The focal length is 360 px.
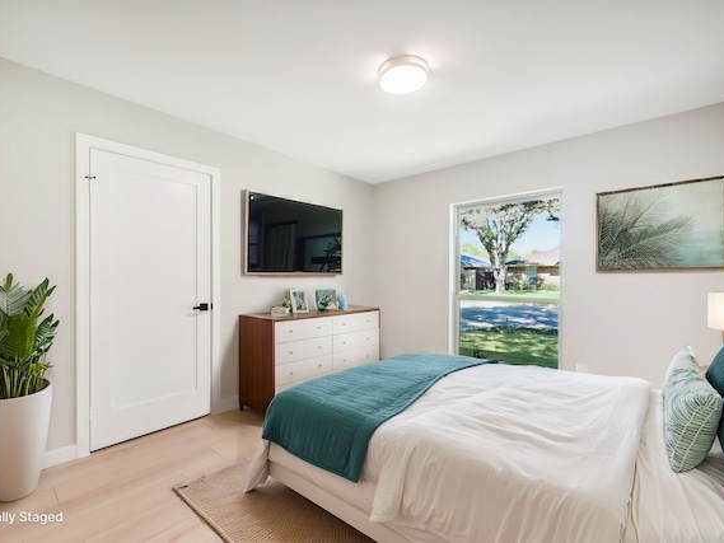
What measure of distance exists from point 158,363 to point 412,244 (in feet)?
9.96

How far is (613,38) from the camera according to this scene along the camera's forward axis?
1.96 metres

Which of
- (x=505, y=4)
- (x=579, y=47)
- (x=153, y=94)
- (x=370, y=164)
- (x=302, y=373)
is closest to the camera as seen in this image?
(x=505, y=4)

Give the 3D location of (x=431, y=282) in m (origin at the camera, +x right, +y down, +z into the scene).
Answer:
(0.84, 0.14, 4.33)

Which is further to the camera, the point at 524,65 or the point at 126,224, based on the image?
the point at 126,224

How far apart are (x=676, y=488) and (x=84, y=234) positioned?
3.28 metres

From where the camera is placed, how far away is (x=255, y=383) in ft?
10.4

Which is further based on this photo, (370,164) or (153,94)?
(370,164)

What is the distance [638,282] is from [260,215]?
3397 millimetres

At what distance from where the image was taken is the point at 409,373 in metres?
2.31

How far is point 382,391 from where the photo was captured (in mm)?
1983

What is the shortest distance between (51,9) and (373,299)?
3.97 meters

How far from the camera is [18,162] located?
7.07 feet

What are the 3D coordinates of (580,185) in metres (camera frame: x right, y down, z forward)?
(2.01, -0.80, 3.33)

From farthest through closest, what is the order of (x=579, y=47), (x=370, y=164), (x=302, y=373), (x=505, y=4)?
(x=370, y=164) > (x=302, y=373) > (x=579, y=47) > (x=505, y=4)

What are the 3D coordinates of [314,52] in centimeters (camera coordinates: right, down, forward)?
(-28, -127, 206)

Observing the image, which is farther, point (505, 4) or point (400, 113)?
point (400, 113)

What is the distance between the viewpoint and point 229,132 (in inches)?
127

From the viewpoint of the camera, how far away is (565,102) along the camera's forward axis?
267cm

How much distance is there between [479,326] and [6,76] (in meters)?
4.42

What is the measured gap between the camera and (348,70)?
224 centimetres

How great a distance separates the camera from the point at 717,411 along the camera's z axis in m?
1.23

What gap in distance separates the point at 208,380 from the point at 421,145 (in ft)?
9.73
